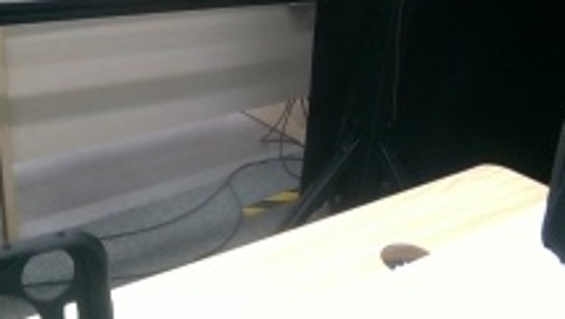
### From where this photo was taken, how far away is the spot at [117, 1] (metres)?
0.99 metres

### Is the spot at [231, 177] at less than 3 metres from the camera?
Yes

### Quick one: depth of the spot at [9, 212] (metres)?
1.45 metres

### What's the distance from my viewpoint to the spot at [347, 156] (metres)?
1.66 metres

### What's the camera's distance to the spot at [175, 30] (metres)?
1.58 metres

### Depth estimate for the spot at [77, 106], please. Report lengths in metres.
1.47 metres

### Judge whether the spot at [244, 228] lies more than 1.1 metres away from the camera.
Yes

